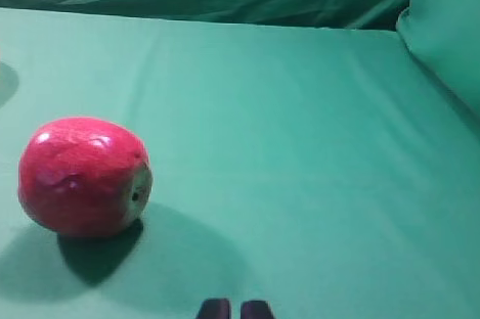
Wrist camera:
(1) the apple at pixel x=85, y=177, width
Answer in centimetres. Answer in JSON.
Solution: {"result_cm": 7.8}
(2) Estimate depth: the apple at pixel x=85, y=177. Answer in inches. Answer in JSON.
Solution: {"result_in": 11.4}
